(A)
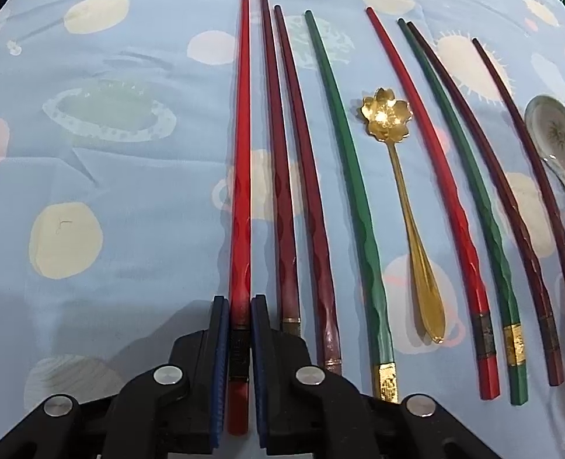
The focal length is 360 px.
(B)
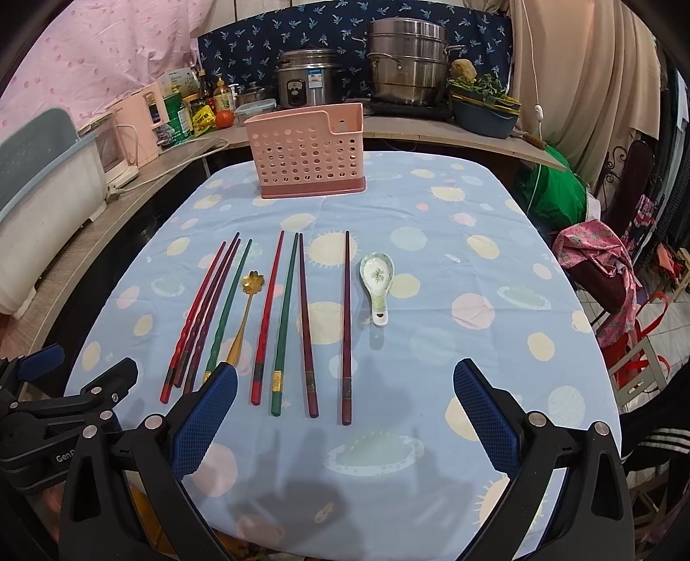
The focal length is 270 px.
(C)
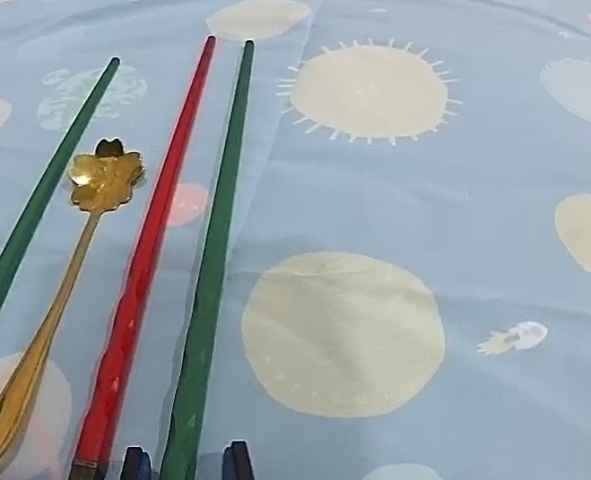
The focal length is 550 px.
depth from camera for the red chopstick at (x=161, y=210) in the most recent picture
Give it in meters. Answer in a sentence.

The range from the camera to the red chopstick at (x=161, y=210) in the most recent picture is 0.176 m.

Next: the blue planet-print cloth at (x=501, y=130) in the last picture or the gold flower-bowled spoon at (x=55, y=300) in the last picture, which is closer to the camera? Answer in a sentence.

The nearer to the camera, of the blue planet-print cloth at (x=501, y=130) in the last picture and the gold flower-bowled spoon at (x=55, y=300) in the last picture, is the gold flower-bowled spoon.

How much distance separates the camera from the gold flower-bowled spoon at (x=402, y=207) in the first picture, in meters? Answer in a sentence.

Measured from the camera, the gold flower-bowled spoon at (x=402, y=207) in the first picture is 0.155 m away.

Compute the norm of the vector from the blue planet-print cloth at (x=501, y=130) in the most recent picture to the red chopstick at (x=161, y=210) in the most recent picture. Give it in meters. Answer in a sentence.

The distance of the blue planet-print cloth at (x=501, y=130) in the most recent picture from the red chopstick at (x=161, y=210) in the most recent picture is about 0.125 m.

